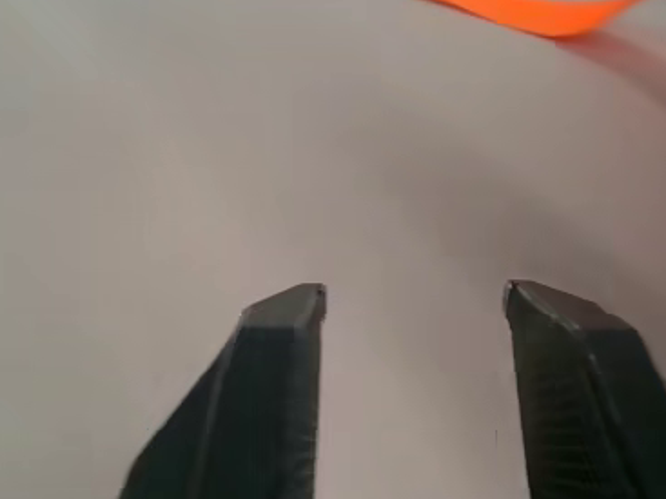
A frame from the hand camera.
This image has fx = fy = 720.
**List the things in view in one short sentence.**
Two dark gripper fingers, a pale surface and part of a curved orange object are in view.

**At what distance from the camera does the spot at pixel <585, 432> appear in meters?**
0.065 m

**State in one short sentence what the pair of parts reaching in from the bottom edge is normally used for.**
They are normally used to grasp and hold objects.

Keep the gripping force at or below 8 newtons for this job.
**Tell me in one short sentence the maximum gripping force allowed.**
The maximum gripping force allowed is 8 newtons.

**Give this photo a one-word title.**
Gripper

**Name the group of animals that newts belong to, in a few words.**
The amphibians

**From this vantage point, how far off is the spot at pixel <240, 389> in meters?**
0.068 m

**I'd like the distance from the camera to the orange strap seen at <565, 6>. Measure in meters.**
0.276 m

